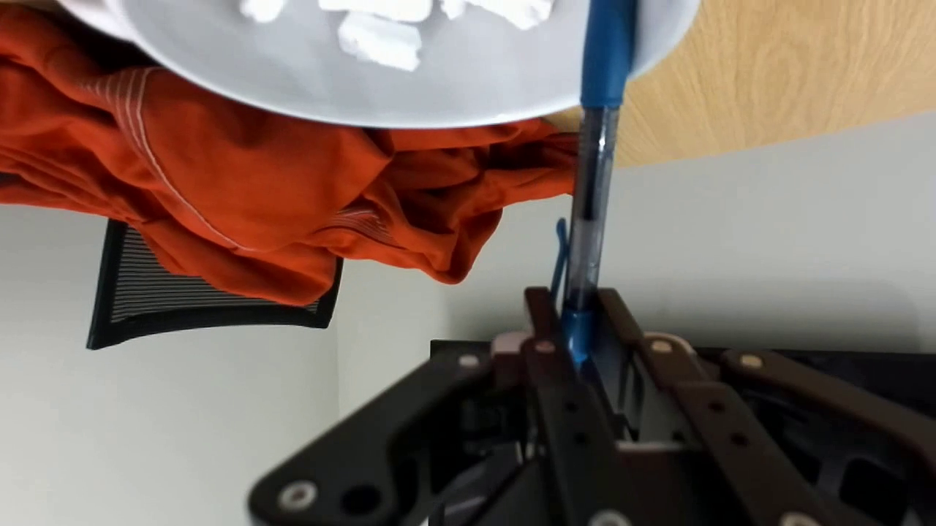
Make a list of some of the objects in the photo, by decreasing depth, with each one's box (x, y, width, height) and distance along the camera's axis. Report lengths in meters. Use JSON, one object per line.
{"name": "black mesh chair", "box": [87, 221, 255, 128], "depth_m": 0.823}
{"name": "orange cloth", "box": [0, 5, 576, 300], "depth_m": 0.269}
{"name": "white plate", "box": [107, 0, 591, 128], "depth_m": 0.165}
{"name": "white crumpled piece", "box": [338, 12, 84, 60], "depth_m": 0.157}

